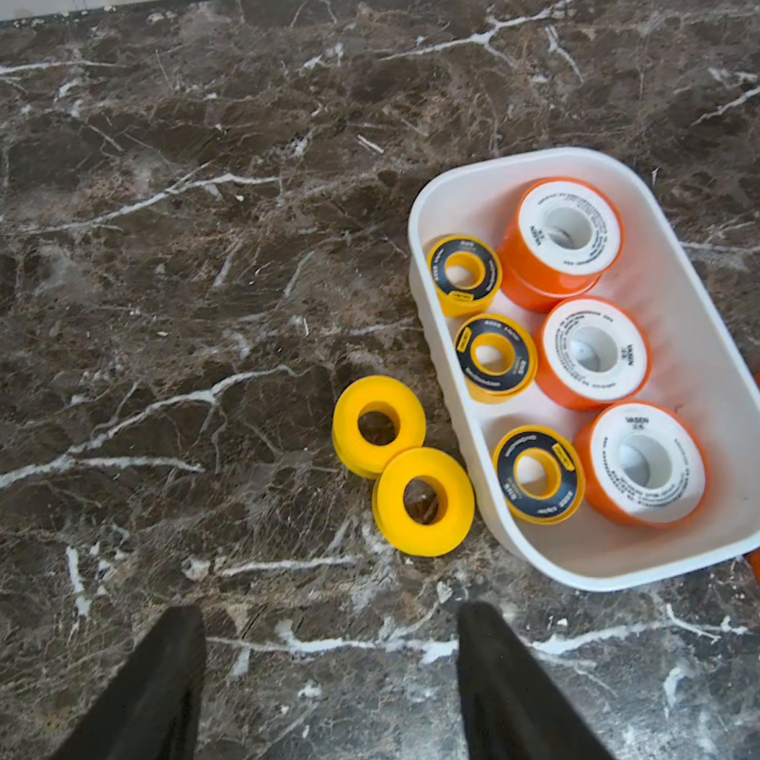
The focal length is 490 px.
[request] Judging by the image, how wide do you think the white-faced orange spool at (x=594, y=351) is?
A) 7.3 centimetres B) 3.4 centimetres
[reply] A
